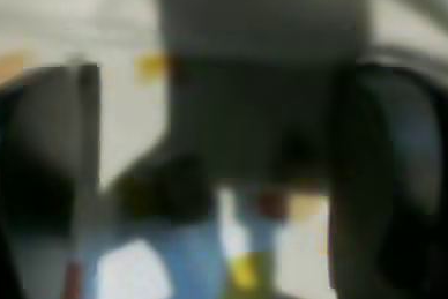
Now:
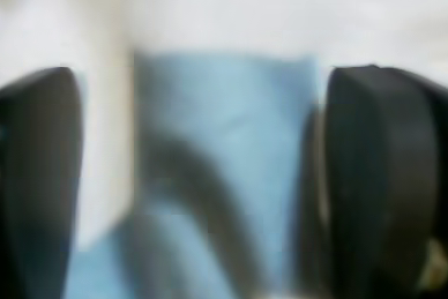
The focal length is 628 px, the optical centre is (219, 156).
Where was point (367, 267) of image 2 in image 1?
on the gripper
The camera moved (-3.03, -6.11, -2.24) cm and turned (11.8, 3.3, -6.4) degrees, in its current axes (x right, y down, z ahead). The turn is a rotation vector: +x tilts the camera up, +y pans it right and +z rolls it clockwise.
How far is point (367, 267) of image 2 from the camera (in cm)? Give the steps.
In image 1: it moves with the camera, so can't triangulate
Estimated depth: about 8.8 cm
